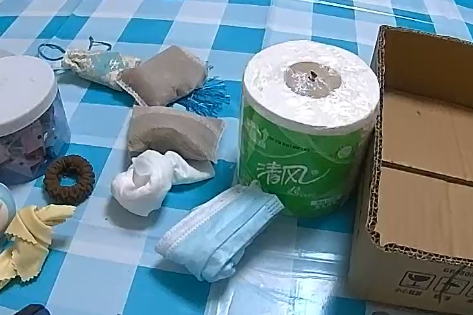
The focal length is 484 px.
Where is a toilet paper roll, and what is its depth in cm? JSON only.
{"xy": [307, 125], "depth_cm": 29.8}
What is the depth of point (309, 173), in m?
0.332
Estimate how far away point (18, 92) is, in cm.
37.0
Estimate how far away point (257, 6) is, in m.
0.585
